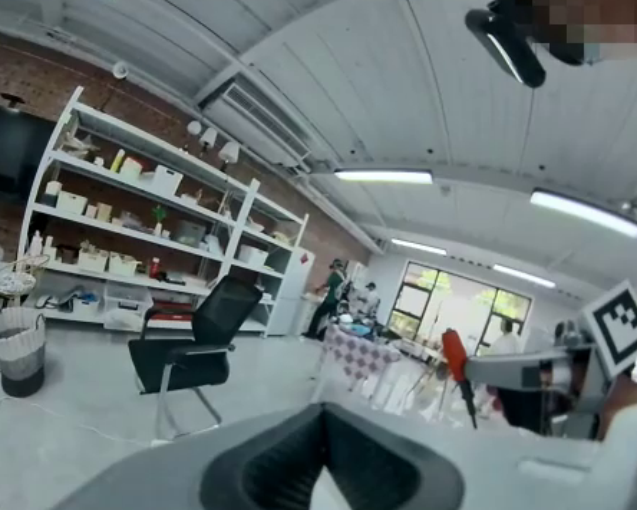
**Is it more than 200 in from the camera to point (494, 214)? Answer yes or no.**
no

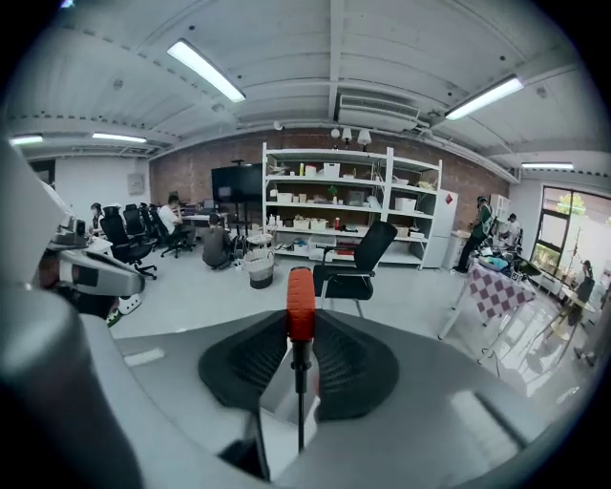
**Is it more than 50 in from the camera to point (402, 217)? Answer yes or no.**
yes

